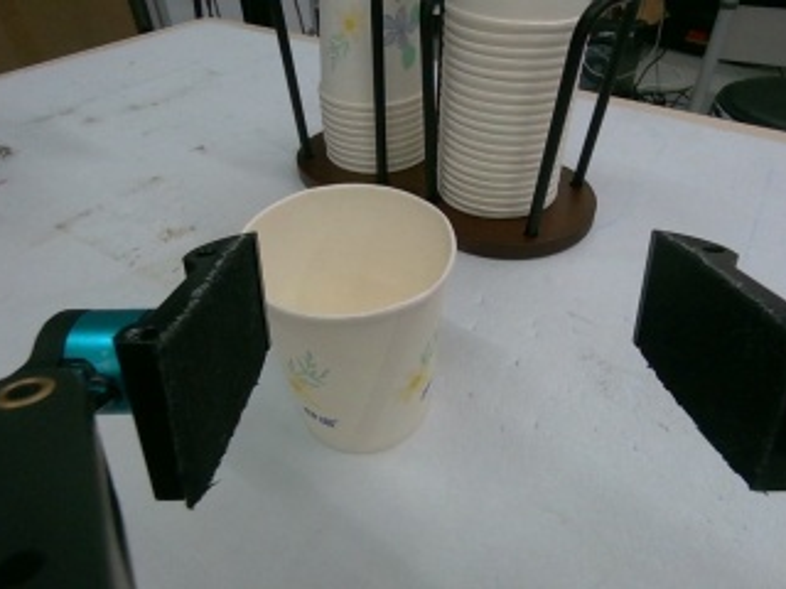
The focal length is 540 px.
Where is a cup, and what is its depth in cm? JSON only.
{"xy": [357, 241], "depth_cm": 20.2}
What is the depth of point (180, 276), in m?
0.286
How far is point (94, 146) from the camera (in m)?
0.412
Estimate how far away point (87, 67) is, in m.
0.556
